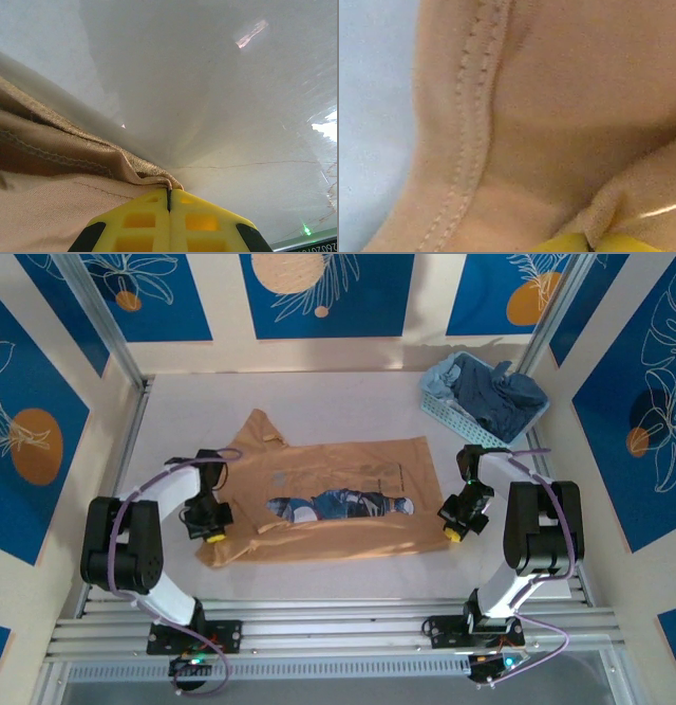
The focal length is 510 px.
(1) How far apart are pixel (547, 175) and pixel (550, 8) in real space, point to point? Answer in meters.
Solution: 0.036 m
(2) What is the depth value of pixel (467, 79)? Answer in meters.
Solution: 0.087 m
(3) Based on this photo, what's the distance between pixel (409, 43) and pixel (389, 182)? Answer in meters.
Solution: 0.034 m
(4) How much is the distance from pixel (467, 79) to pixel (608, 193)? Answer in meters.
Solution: 0.035 m
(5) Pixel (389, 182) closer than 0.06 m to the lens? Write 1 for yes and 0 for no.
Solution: 0
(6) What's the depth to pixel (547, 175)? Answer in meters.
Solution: 0.101 m
